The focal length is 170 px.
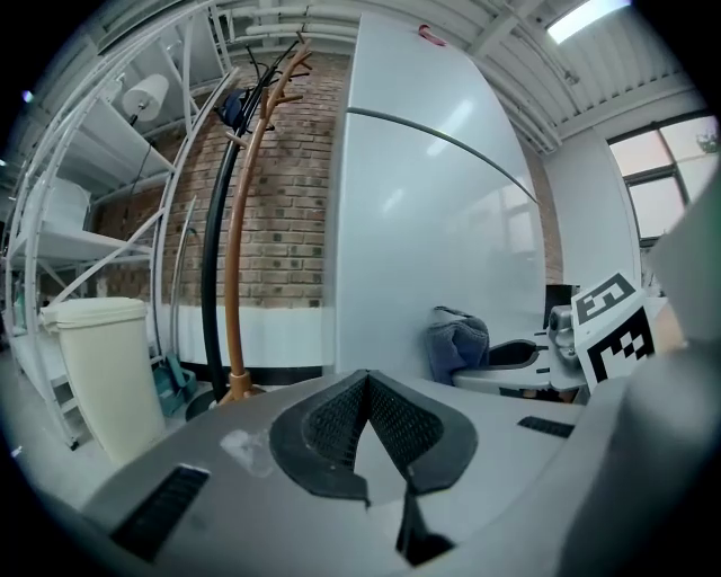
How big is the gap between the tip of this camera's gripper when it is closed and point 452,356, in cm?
9.7

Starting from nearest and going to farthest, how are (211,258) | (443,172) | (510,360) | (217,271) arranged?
(510,360) < (443,172) < (211,258) < (217,271)

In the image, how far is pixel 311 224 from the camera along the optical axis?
746 millimetres

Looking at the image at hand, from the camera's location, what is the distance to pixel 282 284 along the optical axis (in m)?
0.714

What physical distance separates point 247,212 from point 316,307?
1.806 ft

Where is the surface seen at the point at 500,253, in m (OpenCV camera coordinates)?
(0.223, -0.057, 0.233)

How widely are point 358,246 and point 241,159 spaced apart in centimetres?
99.1

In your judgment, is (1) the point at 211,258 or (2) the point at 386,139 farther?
(1) the point at 211,258

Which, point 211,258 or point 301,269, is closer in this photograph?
point 211,258

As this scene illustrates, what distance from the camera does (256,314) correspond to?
0.676 metres

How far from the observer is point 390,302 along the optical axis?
0.593 ft

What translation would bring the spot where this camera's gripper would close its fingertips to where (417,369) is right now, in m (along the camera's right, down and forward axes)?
(0.057, 0.045, 0.082)

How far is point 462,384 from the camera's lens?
0.148 m

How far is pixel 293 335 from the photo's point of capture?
0.719 m

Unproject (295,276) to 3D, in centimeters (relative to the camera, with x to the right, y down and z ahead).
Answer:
(-30.4, -5.1, 73.1)

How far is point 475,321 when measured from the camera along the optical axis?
0.538 ft

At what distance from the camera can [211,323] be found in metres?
0.425

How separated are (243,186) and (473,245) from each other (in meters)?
0.490

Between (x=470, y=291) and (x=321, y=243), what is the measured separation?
67.8cm

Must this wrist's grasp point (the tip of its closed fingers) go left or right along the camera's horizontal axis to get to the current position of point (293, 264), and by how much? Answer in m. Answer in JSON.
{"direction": "left", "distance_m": 0.323}

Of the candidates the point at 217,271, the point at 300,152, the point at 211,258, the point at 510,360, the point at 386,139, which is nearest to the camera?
the point at 510,360

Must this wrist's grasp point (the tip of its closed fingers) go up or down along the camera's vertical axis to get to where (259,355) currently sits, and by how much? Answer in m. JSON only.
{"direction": "down", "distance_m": 0.250}

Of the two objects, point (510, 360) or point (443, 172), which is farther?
point (443, 172)

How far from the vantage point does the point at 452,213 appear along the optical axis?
7.90 inches

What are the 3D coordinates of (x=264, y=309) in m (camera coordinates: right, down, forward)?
(-0.439, 0.094, 0.688)

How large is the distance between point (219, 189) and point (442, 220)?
0.657m

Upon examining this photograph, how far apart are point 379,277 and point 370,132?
0.185 m
